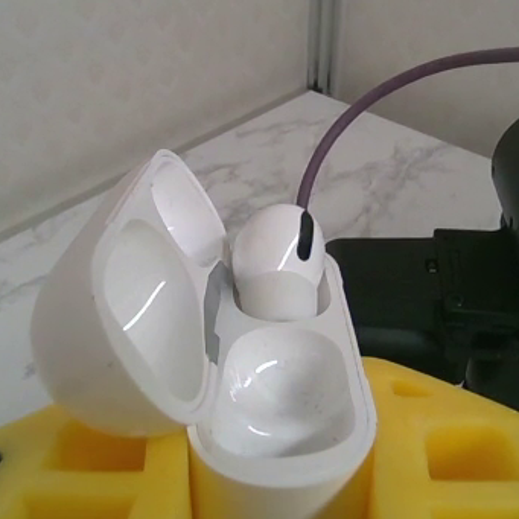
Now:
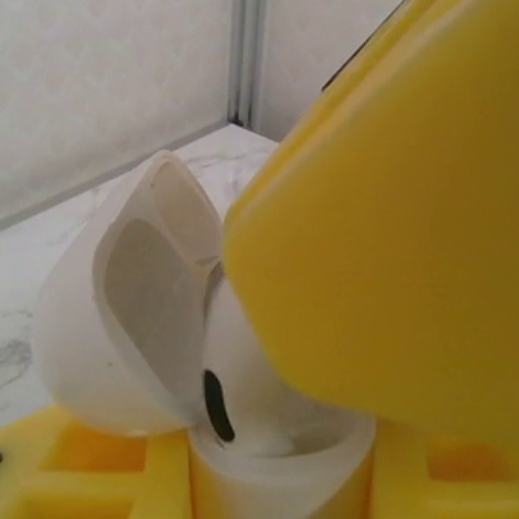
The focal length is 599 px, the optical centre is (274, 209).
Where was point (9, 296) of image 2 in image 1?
hidden
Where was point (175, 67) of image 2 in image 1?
[256, 37]
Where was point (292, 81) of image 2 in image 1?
[370, 47]
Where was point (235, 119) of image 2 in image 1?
[314, 86]
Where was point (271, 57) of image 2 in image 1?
[349, 23]
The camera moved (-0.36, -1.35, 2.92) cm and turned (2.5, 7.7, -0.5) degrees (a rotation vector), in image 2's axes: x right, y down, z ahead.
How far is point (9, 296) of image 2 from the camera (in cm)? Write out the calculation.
In image 1: hidden, so can't triangulate
Depth by eye ≈ 53.1 cm
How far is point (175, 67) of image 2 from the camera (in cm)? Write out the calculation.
In image 1: (256, 37)
Lens distortion: small
Corrected for the turn = (256, 37) rotated by (-2.5, -7.7, 0.5) degrees = (177, 62)
Parallax in y = 62 - 67 = -5 px, too small to triangulate
Depth by eye ≈ 78.8 cm
